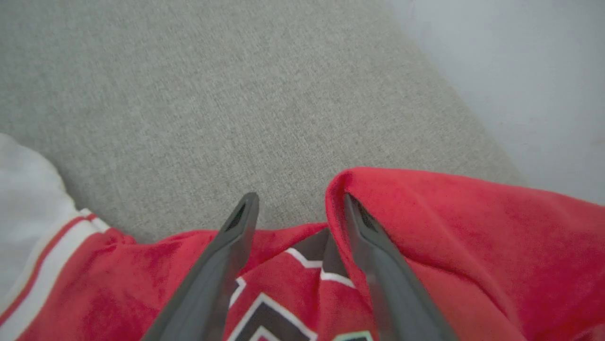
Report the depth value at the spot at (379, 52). approx. 17 centimetres
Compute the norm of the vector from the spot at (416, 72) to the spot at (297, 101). approx. 10 centimetres
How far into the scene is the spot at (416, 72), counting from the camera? approx. 17 centimetres
